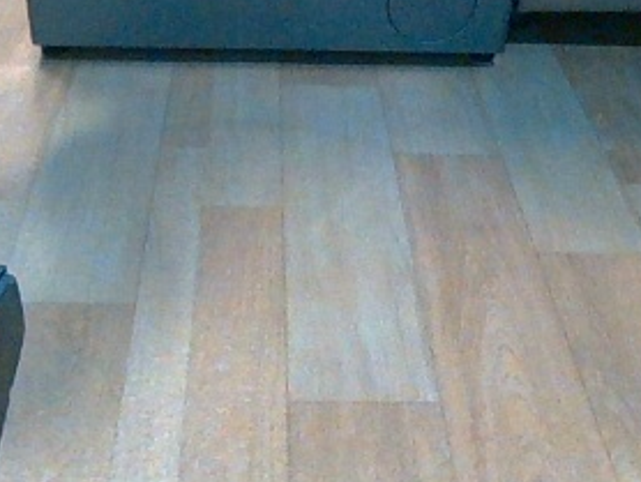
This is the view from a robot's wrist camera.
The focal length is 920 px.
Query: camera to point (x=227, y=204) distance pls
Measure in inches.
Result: I'd estimate 39.3 inches.
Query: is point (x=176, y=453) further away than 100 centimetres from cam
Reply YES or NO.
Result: NO
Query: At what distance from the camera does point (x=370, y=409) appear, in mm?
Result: Looks like 809 millimetres.
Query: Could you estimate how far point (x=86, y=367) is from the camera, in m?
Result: Approximately 0.816 metres.
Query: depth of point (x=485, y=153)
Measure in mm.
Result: Approximately 1095 millimetres.
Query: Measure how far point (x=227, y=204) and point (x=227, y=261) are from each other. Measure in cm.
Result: approx 8.9 centimetres
